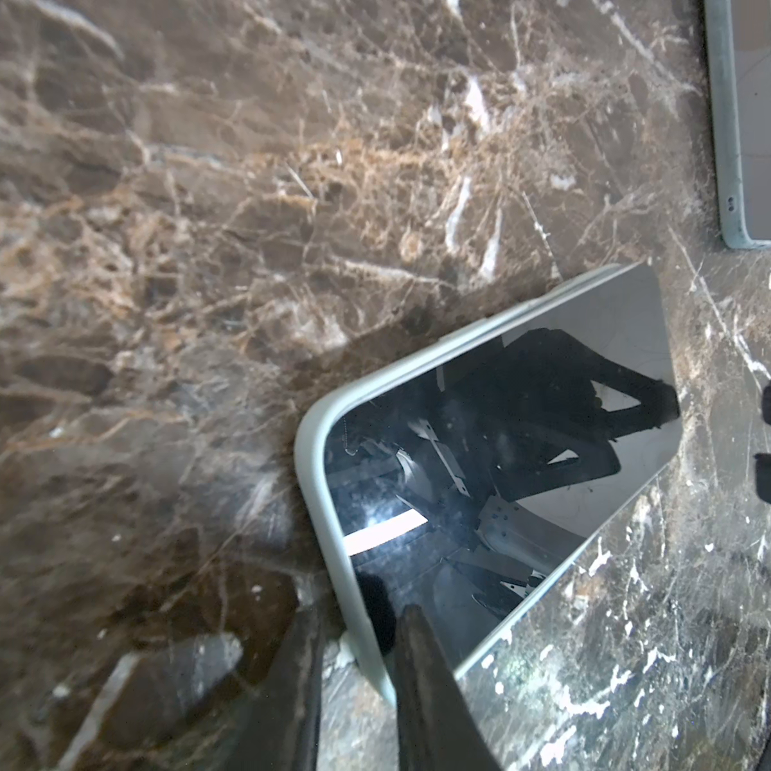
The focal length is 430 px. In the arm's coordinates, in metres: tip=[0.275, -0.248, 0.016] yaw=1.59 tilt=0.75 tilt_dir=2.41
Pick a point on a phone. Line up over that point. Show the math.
Phone: pixel (514, 467)
Spot straight below the gripper: (354, 635)
Error right in the picture ~ 0.048 m
Error up in the picture ~ 0.031 m
Picture right, in the arm's axes = (cos(yaw), sin(yaw)) = (cos(1.59), sin(1.59)) = (-0.019, 1.000)
Picture up, in the arm's axes = (-sin(yaw), cos(yaw)) = (-1.000, -0.019)
Move = error right * picture right + error up * picture up = 0.048 * (-0.019, 1.000) + 0.031 * (-1.000, -0.019) = (-0.032, 0.047) m
New position = tip + move = (0.275, -0.248) + (-0.032, 0.047) = (0.243, -0.201) m
Length of the move = sqrt((-0.032)**2 + 0.047**2) = 0.057 m
Already lined up (within 0.02 m)? 0.057 >= 0.02, so no
